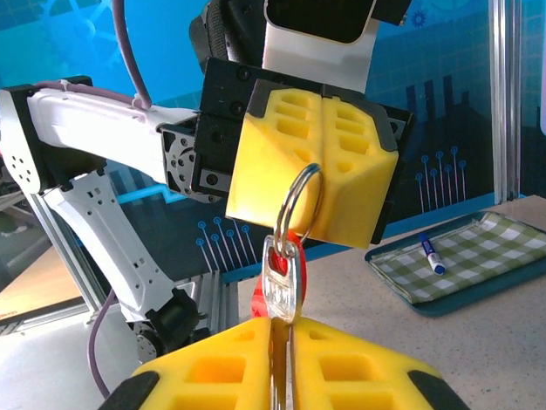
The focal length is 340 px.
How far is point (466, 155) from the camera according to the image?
2.640 feet

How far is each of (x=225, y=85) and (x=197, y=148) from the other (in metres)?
0.033

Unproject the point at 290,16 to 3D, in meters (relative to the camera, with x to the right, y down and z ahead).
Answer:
(0.007, -0.081, 0.146)

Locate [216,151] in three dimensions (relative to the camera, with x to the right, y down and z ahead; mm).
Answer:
(-27, -26, 164)

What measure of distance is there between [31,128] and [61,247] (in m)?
0.465

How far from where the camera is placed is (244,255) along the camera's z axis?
817 millimetres

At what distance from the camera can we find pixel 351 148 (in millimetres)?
108

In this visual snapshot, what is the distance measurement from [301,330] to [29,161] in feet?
1.307

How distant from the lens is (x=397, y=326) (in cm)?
51.5

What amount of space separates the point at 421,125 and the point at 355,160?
2.487 feet

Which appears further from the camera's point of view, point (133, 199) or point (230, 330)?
point (133, 199)

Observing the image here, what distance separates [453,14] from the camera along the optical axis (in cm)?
69.7

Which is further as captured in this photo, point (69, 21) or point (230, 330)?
point (69, 21)

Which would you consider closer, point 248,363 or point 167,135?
point 248,363

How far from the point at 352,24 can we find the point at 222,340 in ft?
0.436

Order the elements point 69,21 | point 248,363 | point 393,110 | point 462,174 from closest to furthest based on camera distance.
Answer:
point 248,363
point 393,110
point 69,21
point 462,174

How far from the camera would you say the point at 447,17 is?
2.288 ft

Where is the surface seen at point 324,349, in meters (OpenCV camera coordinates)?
(0.011, 0.031, 0.072)

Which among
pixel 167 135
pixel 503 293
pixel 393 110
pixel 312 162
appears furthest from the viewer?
pixel 503 293

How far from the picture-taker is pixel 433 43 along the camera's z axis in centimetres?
71.1

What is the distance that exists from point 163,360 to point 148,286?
40.8 cm

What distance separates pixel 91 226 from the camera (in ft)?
1.337

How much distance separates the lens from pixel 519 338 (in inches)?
17.34
